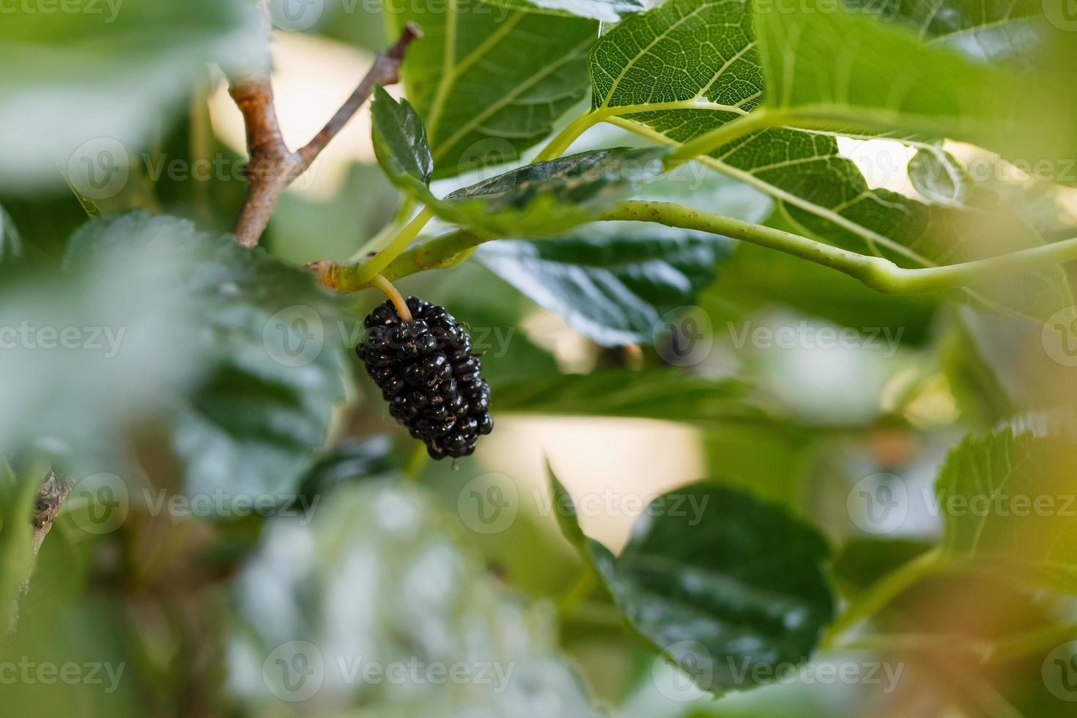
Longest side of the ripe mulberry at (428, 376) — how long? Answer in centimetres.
2
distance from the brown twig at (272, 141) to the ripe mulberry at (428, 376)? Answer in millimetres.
40
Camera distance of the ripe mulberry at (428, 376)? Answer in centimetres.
15
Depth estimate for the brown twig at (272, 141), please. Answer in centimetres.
16
